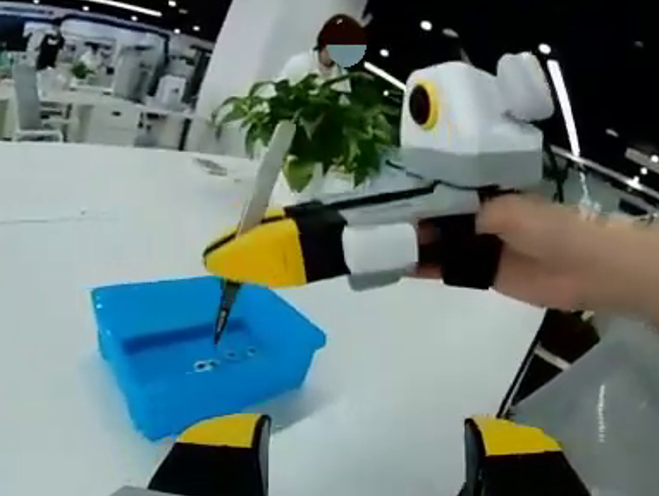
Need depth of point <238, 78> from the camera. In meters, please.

~2.902 m

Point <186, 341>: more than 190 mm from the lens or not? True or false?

true

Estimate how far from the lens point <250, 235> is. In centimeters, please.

~16.8 cm

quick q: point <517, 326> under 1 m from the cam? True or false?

true

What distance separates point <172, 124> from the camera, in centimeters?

~352.0 cm

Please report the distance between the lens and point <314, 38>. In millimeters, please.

~2925 mm

